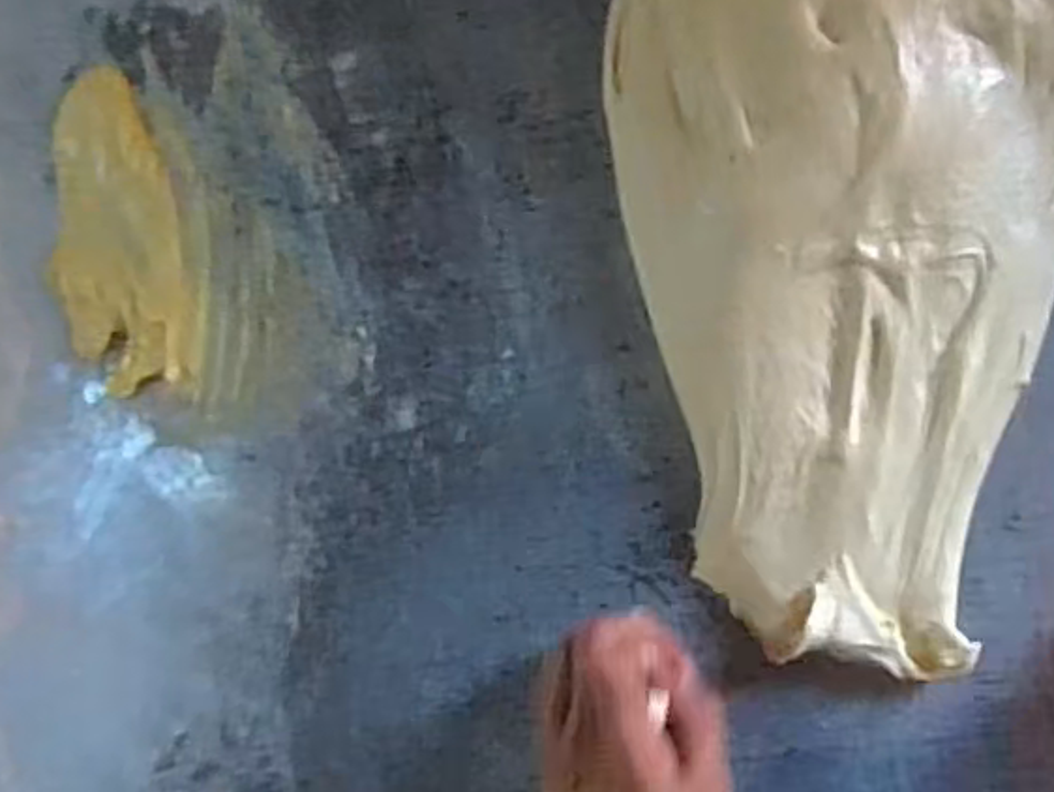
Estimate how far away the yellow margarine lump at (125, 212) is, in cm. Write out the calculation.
Endpoints: (82, 70), (148, 389)
Actual size ≈ 15.3 cm
Size in the image = √((148 − 82)² + (389 − 70)²) = 326 px
Focal length ≈ 1080 px
Distance = focal length × actual size / size in the image = 1080 × 15.3 / 326 = 50.7 cm
